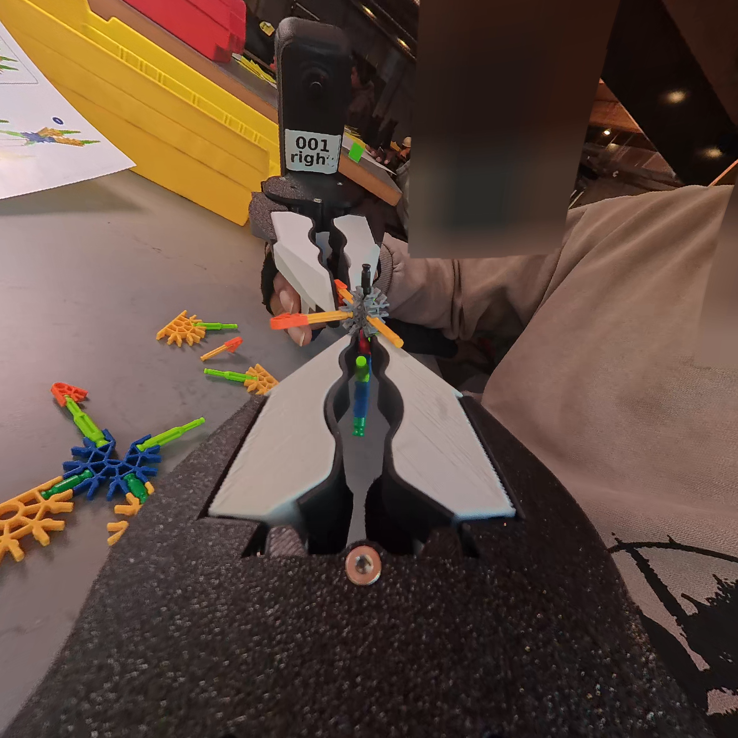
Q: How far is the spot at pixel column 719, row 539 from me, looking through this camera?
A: ~183 millimeters.
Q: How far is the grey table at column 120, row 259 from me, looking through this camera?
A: ~261 millimeters.
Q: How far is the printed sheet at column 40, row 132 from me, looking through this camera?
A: ~266 millimeters.
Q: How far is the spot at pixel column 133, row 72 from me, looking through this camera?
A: ~303 millimeters.
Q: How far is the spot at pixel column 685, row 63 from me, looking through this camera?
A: ~2990 millimeters.
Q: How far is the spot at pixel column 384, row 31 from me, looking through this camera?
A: ~4440 millimeters.
